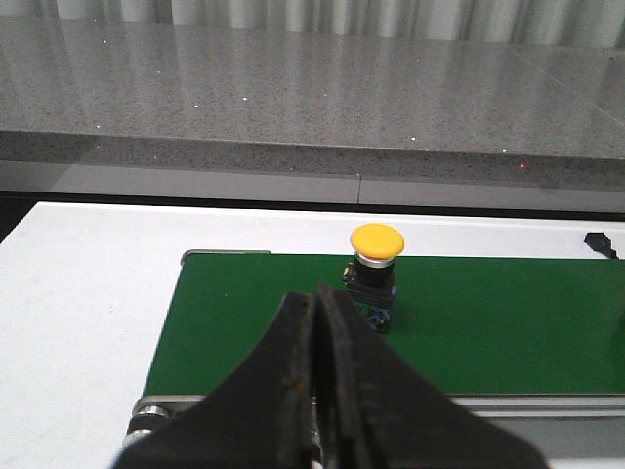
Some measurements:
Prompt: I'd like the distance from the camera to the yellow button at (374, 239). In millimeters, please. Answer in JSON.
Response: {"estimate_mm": 328}

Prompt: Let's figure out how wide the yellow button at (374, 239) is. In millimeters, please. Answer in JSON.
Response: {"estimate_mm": 36}

